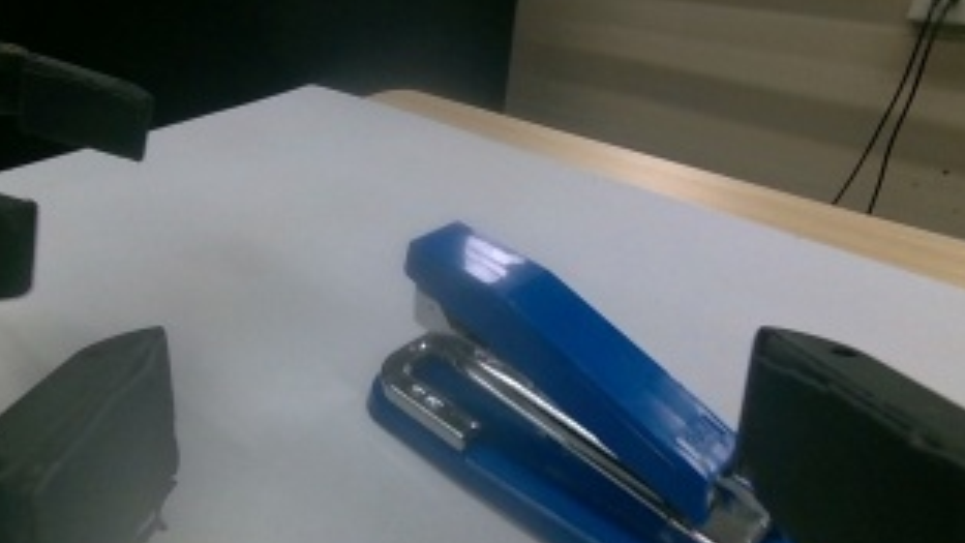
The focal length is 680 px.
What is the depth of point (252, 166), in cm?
43.2
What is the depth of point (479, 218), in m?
0.357
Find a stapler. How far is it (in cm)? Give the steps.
Position in the image: (519, 395)
Opposite edges: (522, 526), (644, 351)
Size in the image = sqrt((644 - 522)^2 + (526 - 351)^2) = 213 px
Actual size ≈ 6.0 cm
Distance = focal length * actual size / size in the image = 680 * 6.0 / 213 = 19.2 cm
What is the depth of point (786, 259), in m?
0.312
